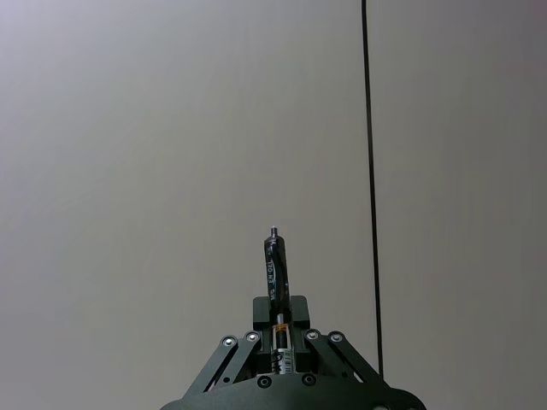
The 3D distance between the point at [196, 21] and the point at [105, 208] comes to 22.4 cm.
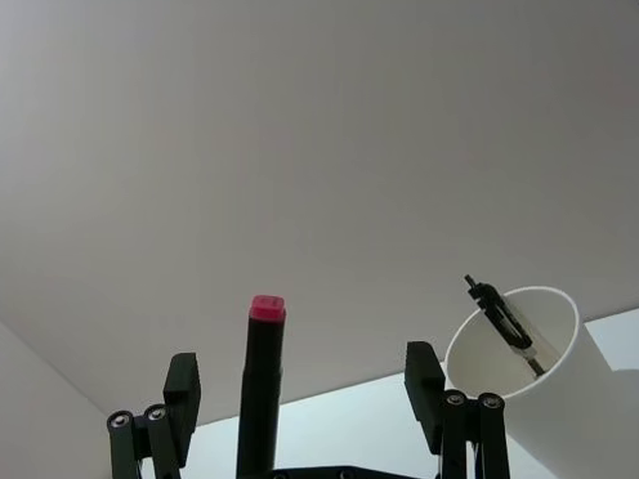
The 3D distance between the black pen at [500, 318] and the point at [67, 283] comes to 58.5 cm.
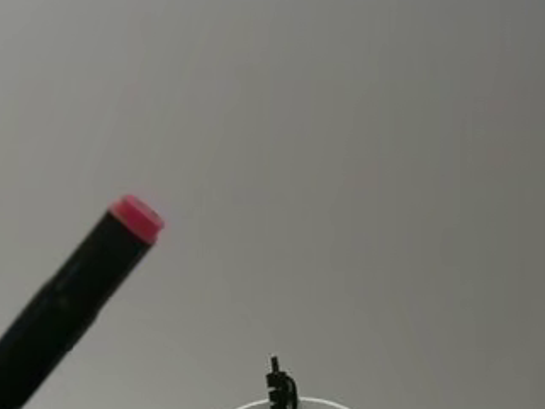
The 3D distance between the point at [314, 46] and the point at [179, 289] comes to 19.1 cm.
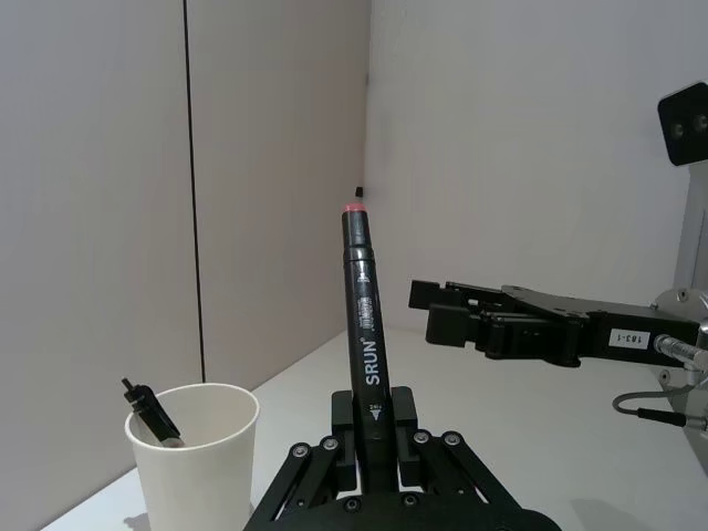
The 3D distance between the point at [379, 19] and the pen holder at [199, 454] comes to 74.3 cm.
